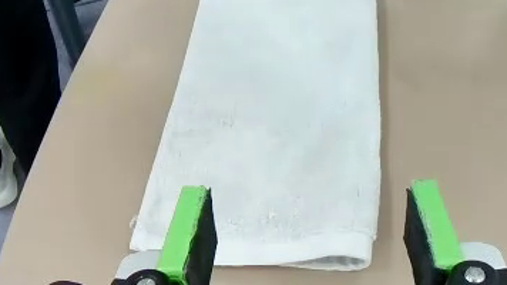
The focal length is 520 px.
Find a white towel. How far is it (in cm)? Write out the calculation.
Pixel: (275, 117)
Opposite edges: (174, 99), (379, 108)
Apparent size = √((379 − 174)² + (108 − 99)²) = 205 px
True size ≈ 17.7 cm
Distance from the camera = focal length × true size ÷ apparent size = 520 × 17.7 ÷ 205 = 44.9 cm
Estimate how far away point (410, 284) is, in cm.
33.5
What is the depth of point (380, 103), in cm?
43.5
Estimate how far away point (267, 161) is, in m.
0.400
